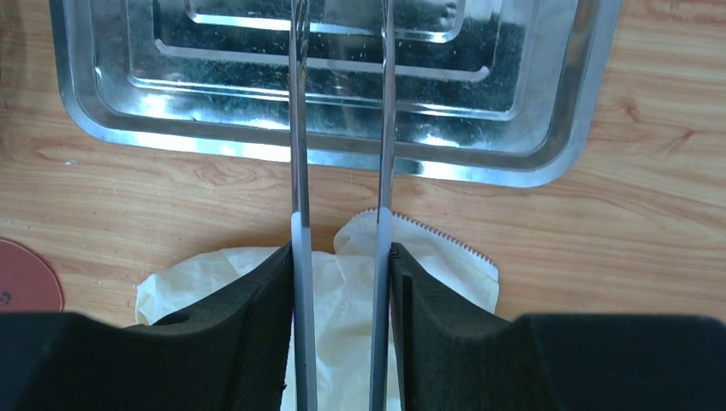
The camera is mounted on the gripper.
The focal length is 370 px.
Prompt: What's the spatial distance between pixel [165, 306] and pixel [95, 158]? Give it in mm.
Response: 134

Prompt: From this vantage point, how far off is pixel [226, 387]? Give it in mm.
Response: 65

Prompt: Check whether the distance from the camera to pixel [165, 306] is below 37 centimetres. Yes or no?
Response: Yes

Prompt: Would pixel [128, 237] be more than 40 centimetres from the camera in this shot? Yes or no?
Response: No

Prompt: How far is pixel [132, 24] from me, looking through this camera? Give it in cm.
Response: 24.5

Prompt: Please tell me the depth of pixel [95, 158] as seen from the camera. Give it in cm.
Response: 27.2

